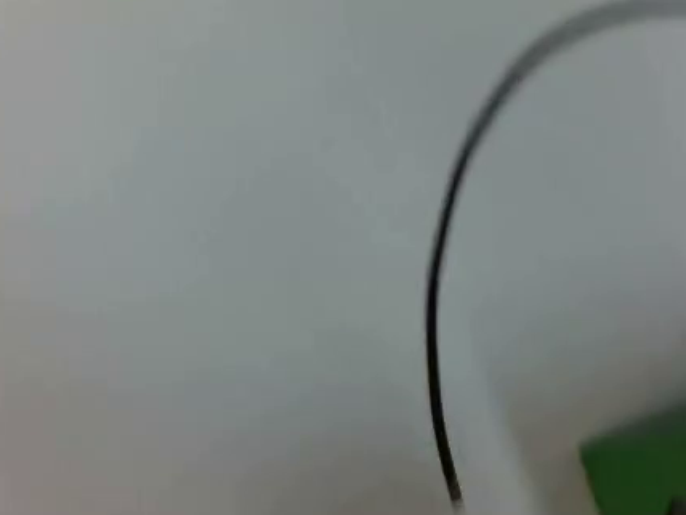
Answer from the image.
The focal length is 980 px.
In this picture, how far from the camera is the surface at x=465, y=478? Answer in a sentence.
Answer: The surface at x=465, y=478 is at a depth of 187mm.
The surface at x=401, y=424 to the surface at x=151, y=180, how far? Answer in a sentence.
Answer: The 3D distance between the surface at x=401, y=424 and the surface at x=151, y=180 comes to 66mm.
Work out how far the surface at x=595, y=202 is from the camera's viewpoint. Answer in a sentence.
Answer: The z-distance from the camera to the surface at x=595, y=202 is 213mm.
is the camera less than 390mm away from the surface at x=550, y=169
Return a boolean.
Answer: true
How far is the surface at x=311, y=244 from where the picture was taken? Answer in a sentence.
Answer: The estimated depth of the surface at x=311, y=244 from the camera is 191mm.
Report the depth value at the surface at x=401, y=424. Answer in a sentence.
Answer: From the lens, the surface at x=401, y=424 is about 187mm away.
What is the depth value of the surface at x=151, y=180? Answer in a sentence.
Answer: Along the camera's viewing axis, the surface at x=151, y=180 is 184mm out.
